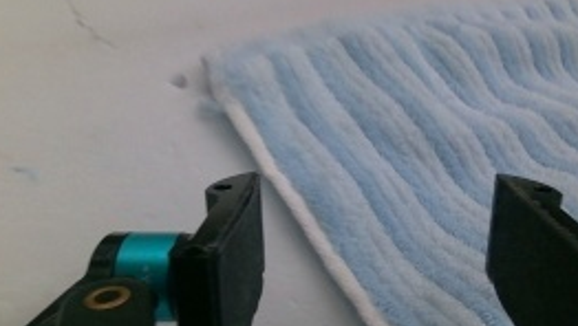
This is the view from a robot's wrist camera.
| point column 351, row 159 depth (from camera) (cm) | 17 |
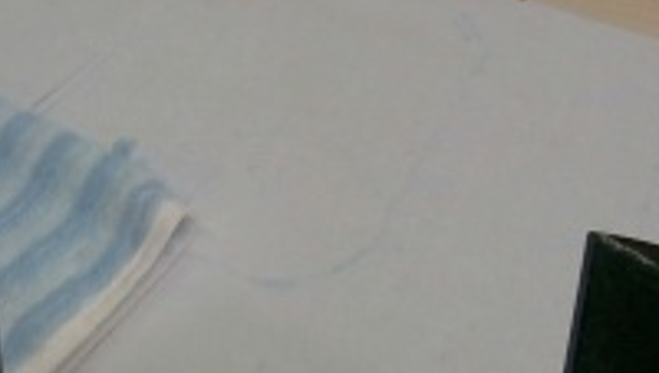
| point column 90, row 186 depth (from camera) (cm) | 23 |
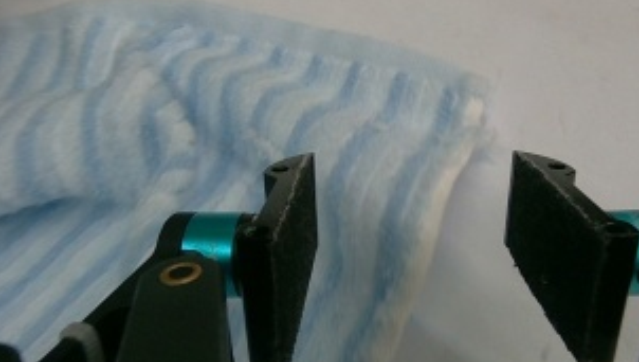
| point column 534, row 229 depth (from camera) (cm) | 8 |
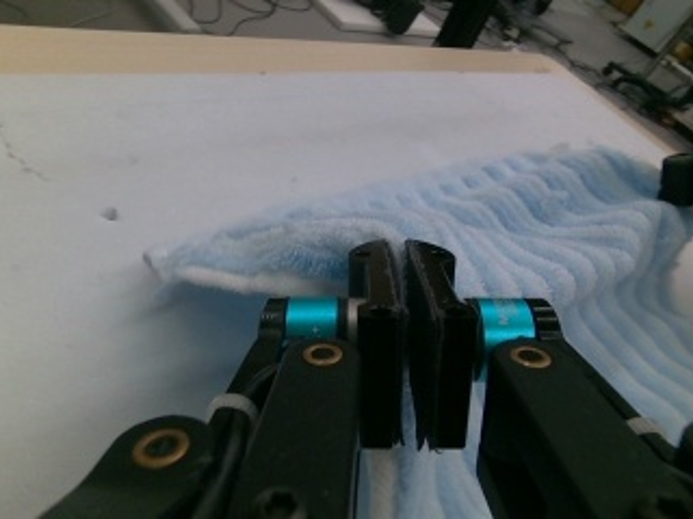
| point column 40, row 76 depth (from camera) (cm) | 21 |
